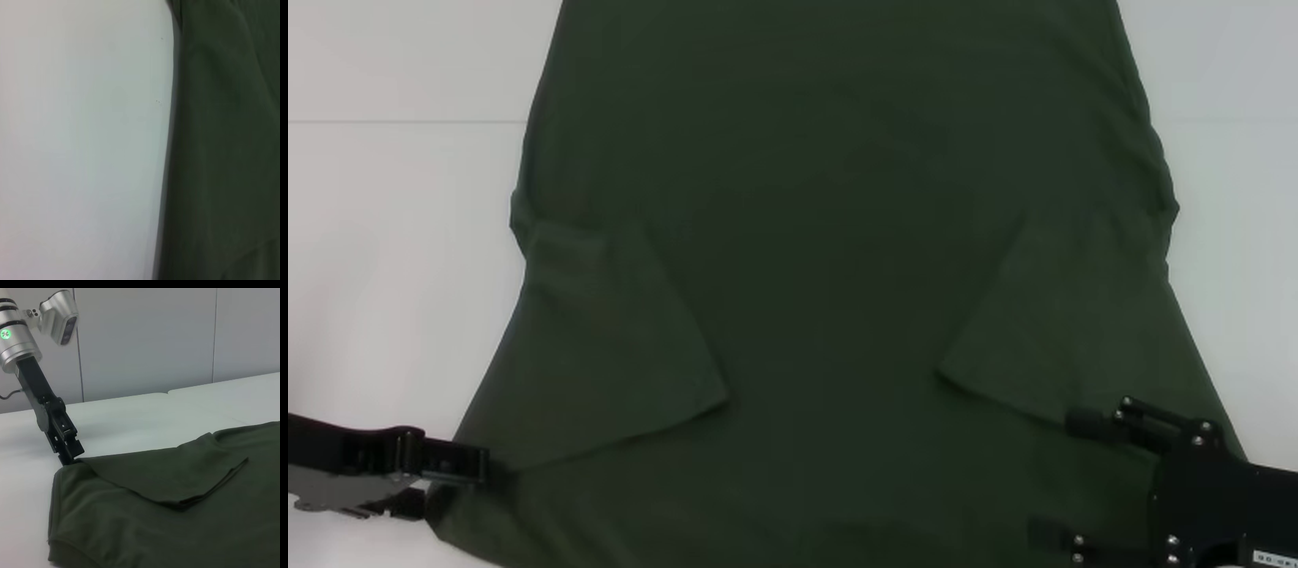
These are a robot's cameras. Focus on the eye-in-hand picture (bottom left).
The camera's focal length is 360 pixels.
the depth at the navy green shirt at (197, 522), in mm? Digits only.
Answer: 369
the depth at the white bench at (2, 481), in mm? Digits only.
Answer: 496
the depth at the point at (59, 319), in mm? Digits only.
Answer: 556
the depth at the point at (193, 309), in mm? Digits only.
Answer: 962
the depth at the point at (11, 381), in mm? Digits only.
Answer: 841
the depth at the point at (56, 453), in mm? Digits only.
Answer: 584
